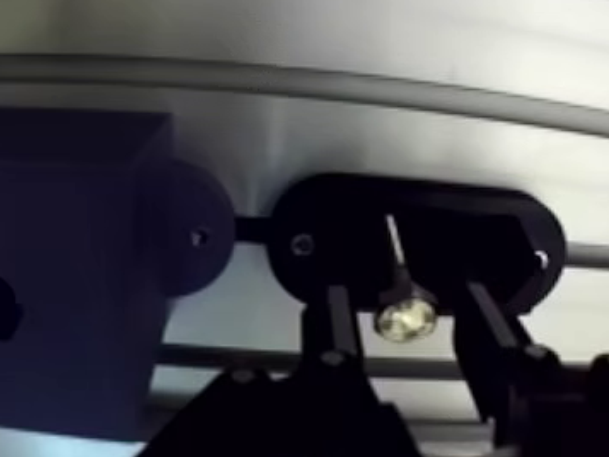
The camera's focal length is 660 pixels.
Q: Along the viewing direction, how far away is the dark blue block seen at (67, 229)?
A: Maybe 14.1 centimeters.
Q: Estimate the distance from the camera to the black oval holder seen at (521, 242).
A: I'd say 20.7 centimeters.
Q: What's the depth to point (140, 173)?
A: Somewhere near 14.9 centimeters.
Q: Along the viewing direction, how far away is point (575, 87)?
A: It's about 20.7 centimeters away.
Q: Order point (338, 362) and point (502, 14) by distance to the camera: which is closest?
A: It looks like point (338, 362) is nearer.
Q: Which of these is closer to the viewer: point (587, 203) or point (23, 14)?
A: Point (23, 14) is closer to the camera.
